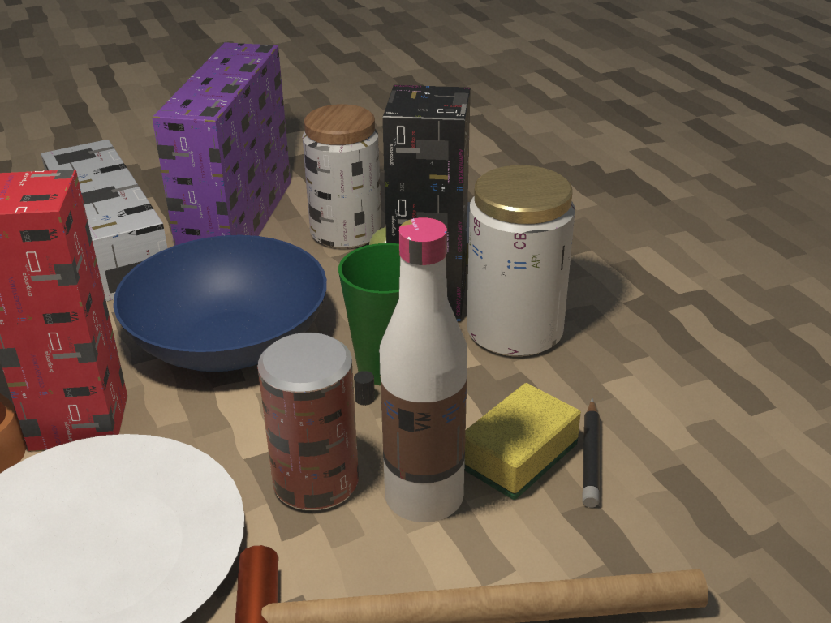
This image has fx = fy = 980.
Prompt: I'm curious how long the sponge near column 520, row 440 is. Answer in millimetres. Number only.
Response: 91

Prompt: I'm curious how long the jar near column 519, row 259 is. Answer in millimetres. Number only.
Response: 167

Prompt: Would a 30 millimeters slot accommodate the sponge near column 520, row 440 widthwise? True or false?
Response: False.

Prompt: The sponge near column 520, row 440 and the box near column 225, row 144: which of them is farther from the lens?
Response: box

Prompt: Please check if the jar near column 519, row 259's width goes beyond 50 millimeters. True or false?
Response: True.

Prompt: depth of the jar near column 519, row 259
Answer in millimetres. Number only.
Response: 821

